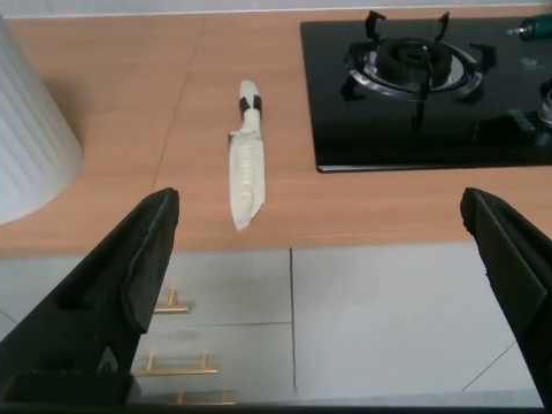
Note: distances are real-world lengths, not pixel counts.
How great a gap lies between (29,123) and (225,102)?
0.835ft

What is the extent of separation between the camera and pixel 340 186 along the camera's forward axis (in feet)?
1.485

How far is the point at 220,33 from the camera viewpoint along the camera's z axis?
0.701 m

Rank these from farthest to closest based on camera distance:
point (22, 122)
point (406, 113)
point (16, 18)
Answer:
point (16, 18)
point (406, 113)
point (22, 122)

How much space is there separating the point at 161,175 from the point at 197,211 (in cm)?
7.6

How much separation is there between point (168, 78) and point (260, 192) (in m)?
0.293

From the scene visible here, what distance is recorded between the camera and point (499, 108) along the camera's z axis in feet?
1.744

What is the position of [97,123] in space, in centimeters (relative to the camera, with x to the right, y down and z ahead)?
(-24.9, -11.7, 53.8)

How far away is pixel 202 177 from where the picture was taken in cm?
46.5

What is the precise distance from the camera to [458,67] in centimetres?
60.2

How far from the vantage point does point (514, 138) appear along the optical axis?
491 millimetres

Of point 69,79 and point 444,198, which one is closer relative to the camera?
point 444,198

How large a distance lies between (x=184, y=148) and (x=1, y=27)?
0.215 metres

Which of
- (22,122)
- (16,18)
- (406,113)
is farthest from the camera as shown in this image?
(16,18)

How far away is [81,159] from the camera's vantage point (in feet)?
1.586

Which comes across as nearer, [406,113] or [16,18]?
[406,113]

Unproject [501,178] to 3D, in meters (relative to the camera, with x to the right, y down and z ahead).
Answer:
(0.280, -0.035, 0.451)

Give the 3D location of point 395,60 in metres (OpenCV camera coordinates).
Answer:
(0.192, -0.236, 0.595)

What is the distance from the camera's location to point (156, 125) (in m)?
0.531

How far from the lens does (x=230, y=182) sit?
450 millimetres

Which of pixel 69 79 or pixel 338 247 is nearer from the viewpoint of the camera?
pixel 338 247

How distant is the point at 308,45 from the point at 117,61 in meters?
0.324

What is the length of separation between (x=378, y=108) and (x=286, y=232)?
250 mm
